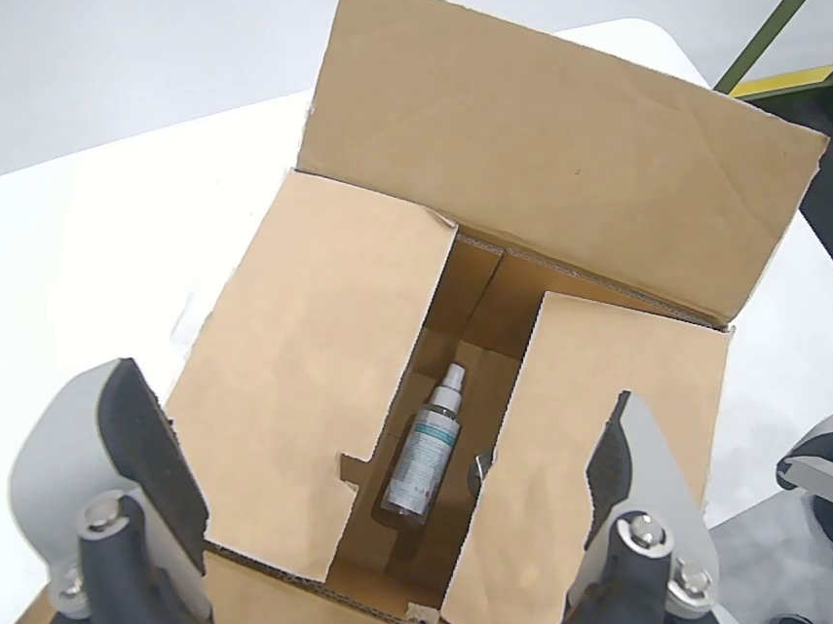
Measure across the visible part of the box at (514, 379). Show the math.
Real size ≈ 30.4 cm
Opposite edges: (229, 280), (709, 448)
Apparent size = √((709 - 229)² + (448 - 280)²) = 509 px
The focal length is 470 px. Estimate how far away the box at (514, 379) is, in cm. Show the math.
Distance = focal length · real size / apparent size = 470 · 30.4 / 509 = 28.1 cm
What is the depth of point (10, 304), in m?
0.436
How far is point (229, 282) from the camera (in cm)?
27.9
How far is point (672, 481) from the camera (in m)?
0.095
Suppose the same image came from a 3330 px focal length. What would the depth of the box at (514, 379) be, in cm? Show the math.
Distance = focal length · real size / apparent size = 3330 · 30.4 / 509 = 198.9 cm
